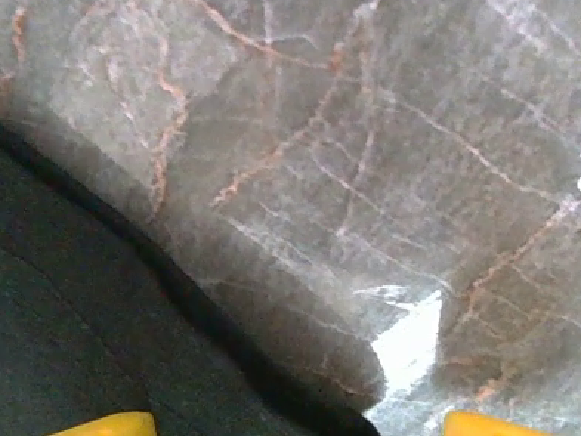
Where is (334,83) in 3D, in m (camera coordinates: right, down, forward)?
(0.006, -0.018, 0.079)

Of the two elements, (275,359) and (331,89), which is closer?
(331,89)

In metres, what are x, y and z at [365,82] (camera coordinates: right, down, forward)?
(0.010, -0.018, 0.078)

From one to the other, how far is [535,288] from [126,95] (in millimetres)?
68

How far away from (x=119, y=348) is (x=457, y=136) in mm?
66

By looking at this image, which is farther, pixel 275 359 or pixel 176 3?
pixel 275 359

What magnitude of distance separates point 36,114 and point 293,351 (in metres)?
0.057

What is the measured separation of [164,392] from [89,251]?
0.028m

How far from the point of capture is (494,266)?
8.8 centimetres

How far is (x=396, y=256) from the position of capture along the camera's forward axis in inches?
3.51

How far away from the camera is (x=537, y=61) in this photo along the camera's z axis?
74 mm

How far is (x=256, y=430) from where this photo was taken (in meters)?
0.100

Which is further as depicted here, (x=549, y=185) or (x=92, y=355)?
(x=92, y=355)

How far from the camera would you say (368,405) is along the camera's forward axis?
4.08 inches

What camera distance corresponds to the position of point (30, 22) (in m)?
0.081

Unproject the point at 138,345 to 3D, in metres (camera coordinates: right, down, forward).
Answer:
(-0.026, 0.022, 0.099)

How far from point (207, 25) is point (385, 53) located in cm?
2.4

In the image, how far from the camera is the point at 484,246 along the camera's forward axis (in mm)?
86

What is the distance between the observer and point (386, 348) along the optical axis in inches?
3.83

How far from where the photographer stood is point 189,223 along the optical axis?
3.62 inches

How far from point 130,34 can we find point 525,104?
5.4 centimetres
